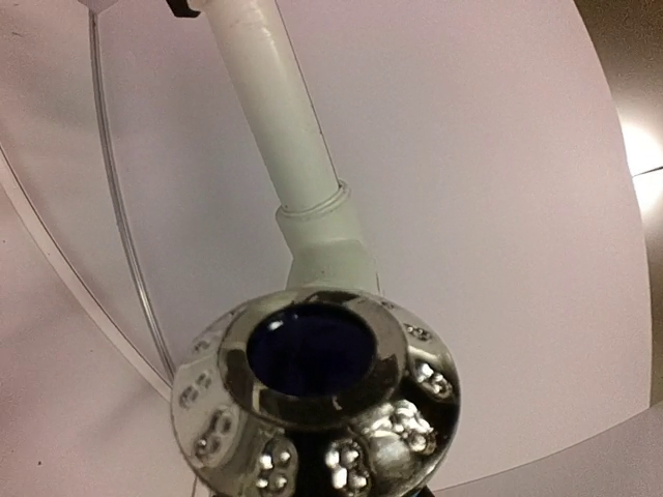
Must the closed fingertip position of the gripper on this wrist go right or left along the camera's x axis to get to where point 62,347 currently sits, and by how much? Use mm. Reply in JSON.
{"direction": "left", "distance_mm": 336}

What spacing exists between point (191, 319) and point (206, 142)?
0.31 meters

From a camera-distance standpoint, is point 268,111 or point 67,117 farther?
point 67,117

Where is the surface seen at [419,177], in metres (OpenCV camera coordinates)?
(0.146, -0.111, 0.528)

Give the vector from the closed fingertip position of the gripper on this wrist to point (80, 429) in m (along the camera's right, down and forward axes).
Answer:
(-0.310, 0.176, 0.245)

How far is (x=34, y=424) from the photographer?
0.28 m

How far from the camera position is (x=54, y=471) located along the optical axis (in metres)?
0.27

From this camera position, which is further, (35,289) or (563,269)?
(563,269)

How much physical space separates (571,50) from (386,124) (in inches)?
15.21

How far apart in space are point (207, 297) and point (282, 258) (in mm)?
153

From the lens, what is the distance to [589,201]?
1.615ft

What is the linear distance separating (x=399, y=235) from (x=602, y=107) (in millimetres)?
452

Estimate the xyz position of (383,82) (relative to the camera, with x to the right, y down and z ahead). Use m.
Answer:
(0.095, -0.264, 0.516)

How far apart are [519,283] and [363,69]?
1.405 ft

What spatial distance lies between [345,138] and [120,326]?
458 millimetres

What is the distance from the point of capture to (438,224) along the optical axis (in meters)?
0.53

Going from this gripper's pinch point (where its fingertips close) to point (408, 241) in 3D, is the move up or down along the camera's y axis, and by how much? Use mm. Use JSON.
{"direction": "up", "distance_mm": 63}

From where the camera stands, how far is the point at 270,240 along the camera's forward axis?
56.7 centimetres

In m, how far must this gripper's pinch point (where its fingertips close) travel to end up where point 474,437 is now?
0.62

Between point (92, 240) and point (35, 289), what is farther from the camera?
point (92, 240)

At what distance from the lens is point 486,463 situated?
22.28 inches

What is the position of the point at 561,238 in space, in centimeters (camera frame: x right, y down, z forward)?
(39.8, -1.8, 50.7)

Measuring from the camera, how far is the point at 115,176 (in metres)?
0.58

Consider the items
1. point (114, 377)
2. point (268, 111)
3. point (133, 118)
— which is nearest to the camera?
point (268, 111)

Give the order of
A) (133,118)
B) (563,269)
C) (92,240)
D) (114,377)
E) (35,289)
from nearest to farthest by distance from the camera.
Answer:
(35,289) < (114,377) < (92,240) < (563,269) < (133,118)

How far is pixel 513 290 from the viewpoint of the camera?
0.53 m

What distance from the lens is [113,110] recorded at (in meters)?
0.57
